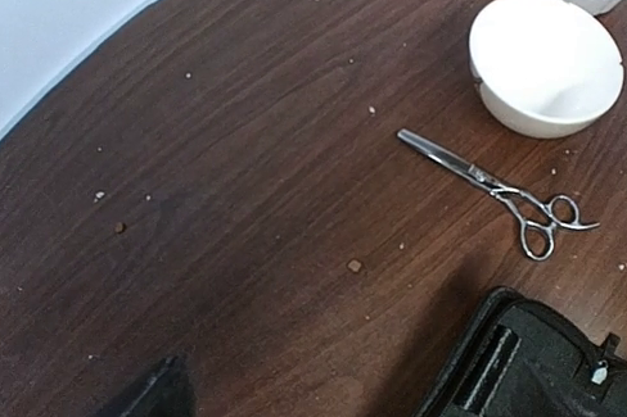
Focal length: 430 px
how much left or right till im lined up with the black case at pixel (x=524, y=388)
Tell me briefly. Close to 4.1 centimeters to the right.
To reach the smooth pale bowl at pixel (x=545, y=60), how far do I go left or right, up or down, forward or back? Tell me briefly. 15.8 centimeters to the right, 2.9 centimeters up and 27.0 centimeters forward.
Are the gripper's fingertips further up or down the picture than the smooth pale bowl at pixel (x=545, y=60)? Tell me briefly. In the picture, the gripper's fingertips appear further down.
